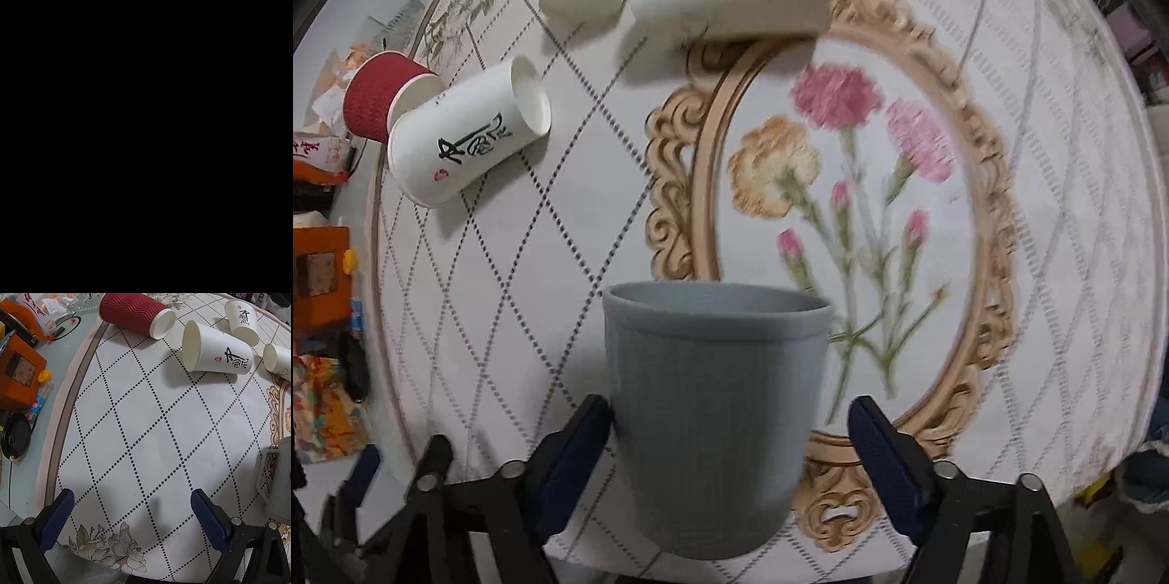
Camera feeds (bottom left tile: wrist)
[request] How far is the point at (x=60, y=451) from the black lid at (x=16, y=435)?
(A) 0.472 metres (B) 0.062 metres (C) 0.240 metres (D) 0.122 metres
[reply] D
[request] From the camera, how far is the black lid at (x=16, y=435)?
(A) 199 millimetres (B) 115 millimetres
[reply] A
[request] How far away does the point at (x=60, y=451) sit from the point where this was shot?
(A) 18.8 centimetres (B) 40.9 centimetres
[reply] A
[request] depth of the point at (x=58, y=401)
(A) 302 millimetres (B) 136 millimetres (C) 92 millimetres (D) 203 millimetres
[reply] D
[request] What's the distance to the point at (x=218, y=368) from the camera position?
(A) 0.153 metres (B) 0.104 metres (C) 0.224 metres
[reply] A
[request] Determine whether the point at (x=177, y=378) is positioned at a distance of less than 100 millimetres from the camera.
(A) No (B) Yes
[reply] A
